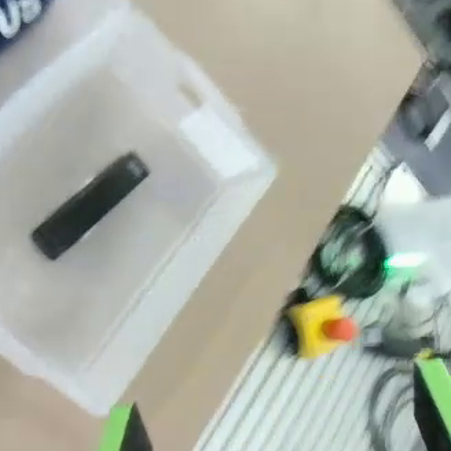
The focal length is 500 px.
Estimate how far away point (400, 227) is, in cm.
82.3
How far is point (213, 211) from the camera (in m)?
0.52
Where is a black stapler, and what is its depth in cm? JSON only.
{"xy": [88, 206], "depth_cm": 40.8}
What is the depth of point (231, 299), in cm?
54.0
